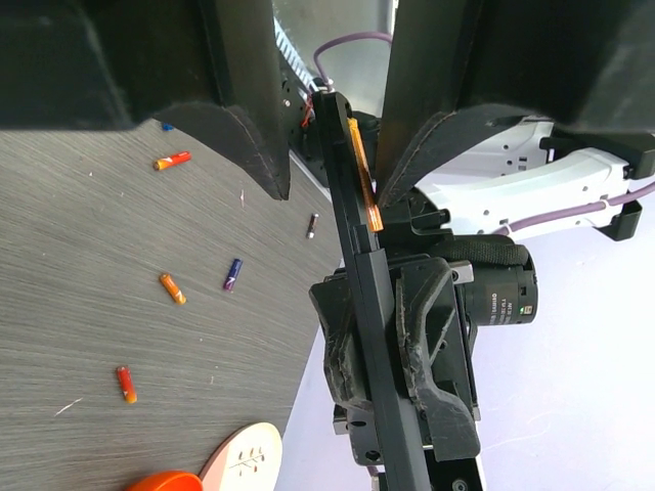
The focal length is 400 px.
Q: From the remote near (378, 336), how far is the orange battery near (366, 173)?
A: Around 5.6 centimeters.
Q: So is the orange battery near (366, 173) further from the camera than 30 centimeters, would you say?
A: No.
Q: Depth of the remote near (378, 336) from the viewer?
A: Around 12.5 centimeters.
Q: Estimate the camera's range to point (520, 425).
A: Around 62.2 centimeters.
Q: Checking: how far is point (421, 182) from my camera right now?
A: Around 34.7 centimeters.
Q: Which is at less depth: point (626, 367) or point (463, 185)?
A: Point (463, 185).
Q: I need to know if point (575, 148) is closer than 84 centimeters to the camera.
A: Yes.
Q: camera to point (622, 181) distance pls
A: Around 34.2 centimeters.
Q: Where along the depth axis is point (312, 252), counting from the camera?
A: Around 69.5 centimeters.
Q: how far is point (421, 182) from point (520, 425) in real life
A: Around 48.8 centimeters.
